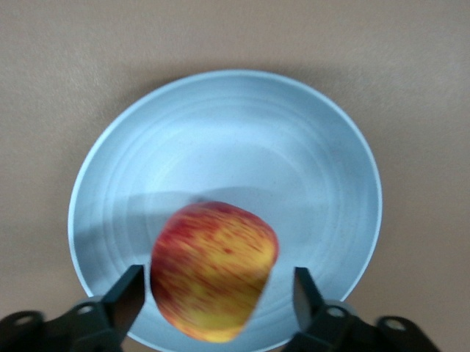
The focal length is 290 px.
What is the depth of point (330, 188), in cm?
20.3
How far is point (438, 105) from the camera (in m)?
0.210
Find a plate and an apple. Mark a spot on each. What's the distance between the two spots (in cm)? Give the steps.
Plate: at (253, 141), depth: about 18.7 cm
Apple: at (214, 252), depth: about 14.2 cm
Difference in the image plane: about 6.5 cm
Depth difference = 18.7 - 14.2 = 4.5 cm
Total distance = sqrt(difference in the image plane^2 + depth difference^2) = sqrt(6.5^2 + 4.5^2) = 7.9 cm
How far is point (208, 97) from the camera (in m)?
0.168
